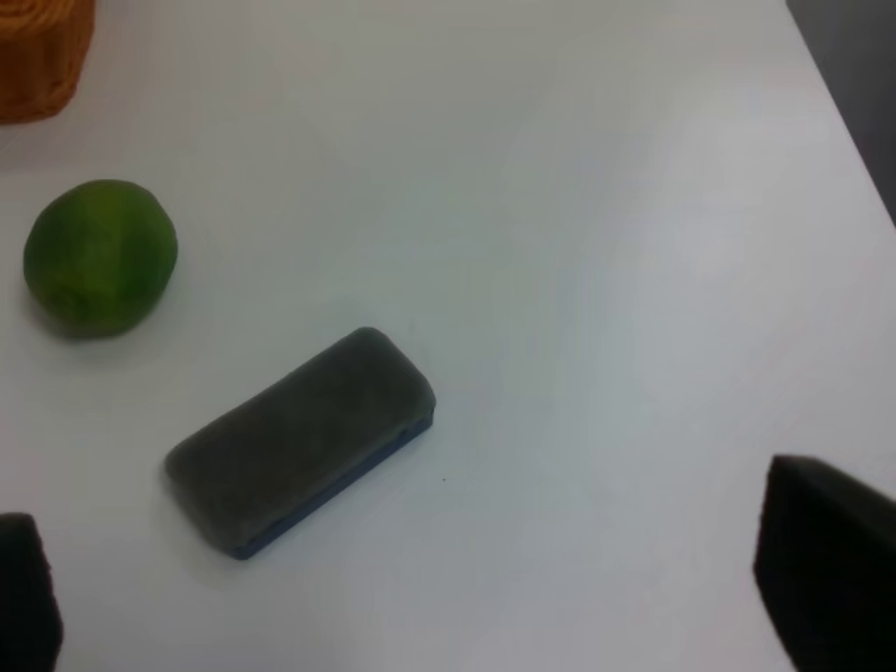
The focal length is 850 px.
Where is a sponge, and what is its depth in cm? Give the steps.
Location: (300, 436)
Endpoints: (189, 518), (409, 361)
Size in the image = sqrt((409 - 189)^2 + (518 - 361)^2) = 270 px
Physical size: about 9.7 cm
Distance = focal length * physical size / size in the image = 850 * 9.7 / 270 = 30.5 cm
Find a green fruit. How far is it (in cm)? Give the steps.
Location: (98, 255)
Endpoints: (38, 303), (166, 211)
Size in the image = sqrt((166 - 38)^2 + (303 - 211)^2) = 158 px
Physical size: about 5.7 cm
Distance = focal length * physical size / size in the image = 850 * 5.7 / 158 = 30.7 cm
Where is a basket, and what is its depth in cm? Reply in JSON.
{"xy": [42, 58], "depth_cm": 35.3}
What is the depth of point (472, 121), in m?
0.41
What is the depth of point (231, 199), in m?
0.37
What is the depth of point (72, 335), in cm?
33.2
